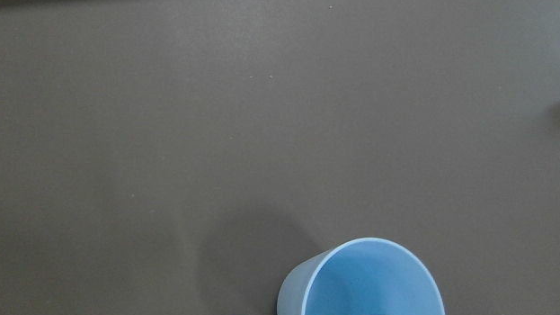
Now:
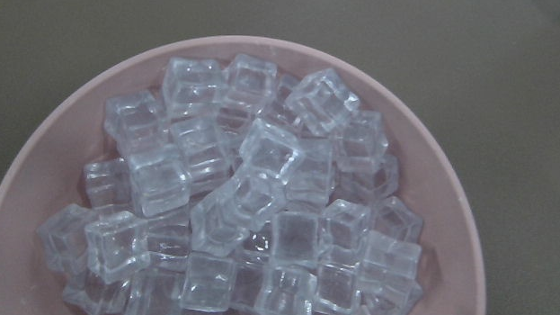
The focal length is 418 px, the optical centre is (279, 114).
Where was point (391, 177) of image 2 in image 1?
out of view
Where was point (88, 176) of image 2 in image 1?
out of view
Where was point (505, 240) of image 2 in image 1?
out of view
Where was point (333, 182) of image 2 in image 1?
out of view
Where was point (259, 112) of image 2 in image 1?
out of view
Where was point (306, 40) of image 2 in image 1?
out of view
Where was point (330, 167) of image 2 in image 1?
out of view
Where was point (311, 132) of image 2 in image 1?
out of view
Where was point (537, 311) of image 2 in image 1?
out of view
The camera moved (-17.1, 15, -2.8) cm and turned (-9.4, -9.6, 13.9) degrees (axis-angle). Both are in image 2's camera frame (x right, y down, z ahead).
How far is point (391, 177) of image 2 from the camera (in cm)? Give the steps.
Match in image 1: out of view, so can't triangulate
Estimated depth ≈ 21.0 cm
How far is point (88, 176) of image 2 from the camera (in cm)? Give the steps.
Match in image 1: out of view, so can't triangulate
Estimated depth ≈ 20.5 cm
